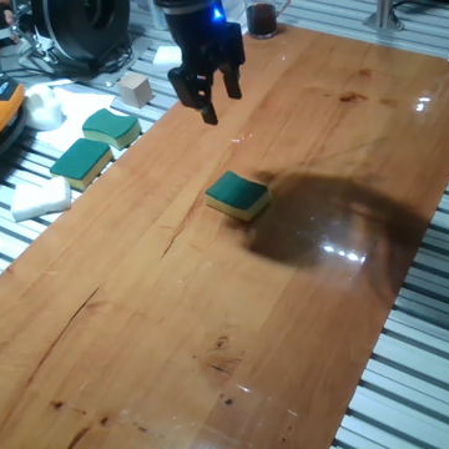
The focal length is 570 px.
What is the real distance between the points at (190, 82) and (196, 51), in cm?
4.1
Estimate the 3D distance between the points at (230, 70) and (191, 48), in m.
0.104
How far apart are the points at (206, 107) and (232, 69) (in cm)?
7.1
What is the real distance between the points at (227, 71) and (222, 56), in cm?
4.6
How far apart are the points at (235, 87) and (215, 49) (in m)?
0.084
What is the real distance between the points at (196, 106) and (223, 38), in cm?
10.4
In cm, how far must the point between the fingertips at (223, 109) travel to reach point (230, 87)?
3.6
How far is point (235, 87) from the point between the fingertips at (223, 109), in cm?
3.6
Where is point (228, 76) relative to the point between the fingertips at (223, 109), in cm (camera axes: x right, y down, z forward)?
0.8, -4.6, -0.5
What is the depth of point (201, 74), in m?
0.770
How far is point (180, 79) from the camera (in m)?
0.735
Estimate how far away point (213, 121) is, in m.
0.813
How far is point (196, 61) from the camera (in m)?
0.747
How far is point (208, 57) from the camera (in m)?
0.755
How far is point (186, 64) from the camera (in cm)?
74.2
